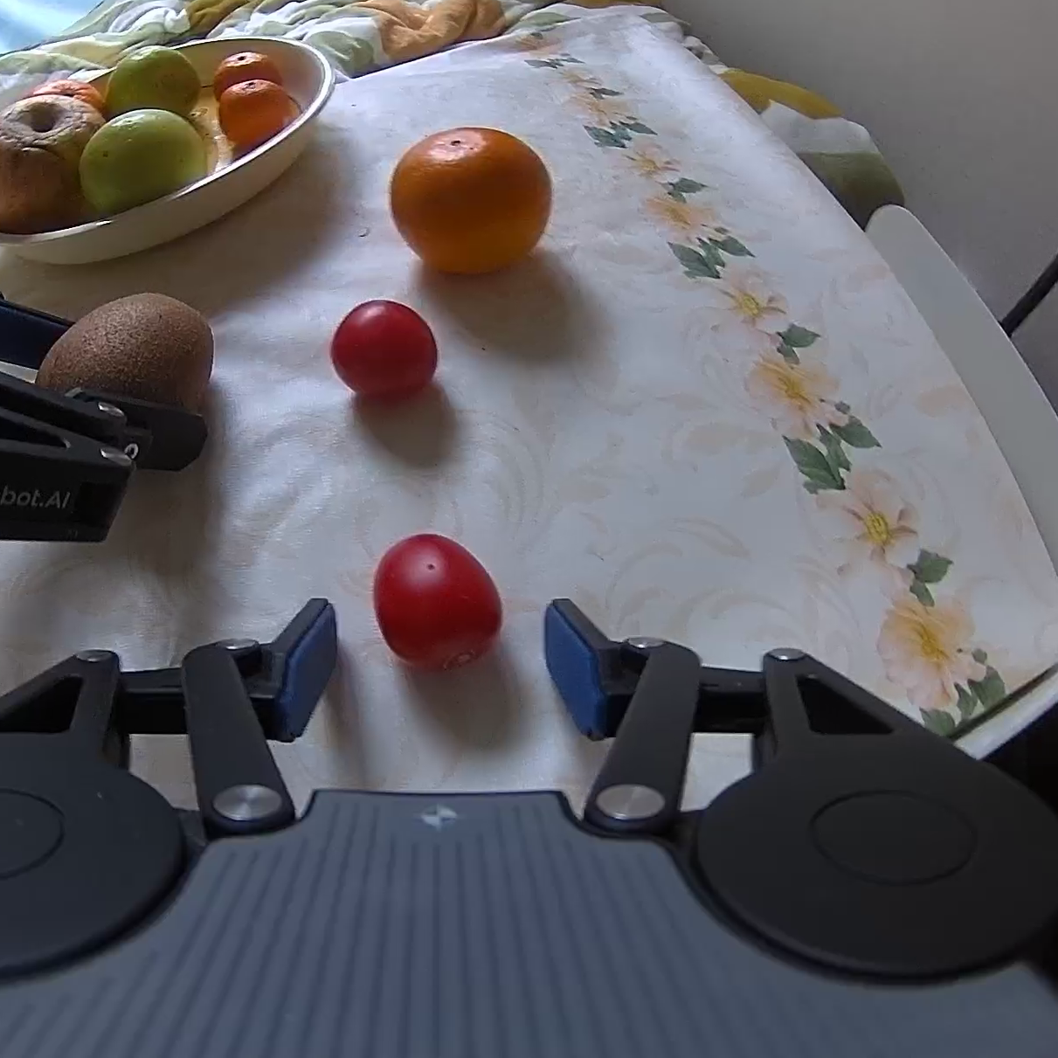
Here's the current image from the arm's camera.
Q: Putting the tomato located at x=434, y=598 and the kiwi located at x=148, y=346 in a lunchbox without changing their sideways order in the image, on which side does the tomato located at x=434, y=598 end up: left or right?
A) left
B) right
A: B
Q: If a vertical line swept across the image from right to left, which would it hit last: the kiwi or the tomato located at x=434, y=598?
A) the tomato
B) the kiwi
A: B
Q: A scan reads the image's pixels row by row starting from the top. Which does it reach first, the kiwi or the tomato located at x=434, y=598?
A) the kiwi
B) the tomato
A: A
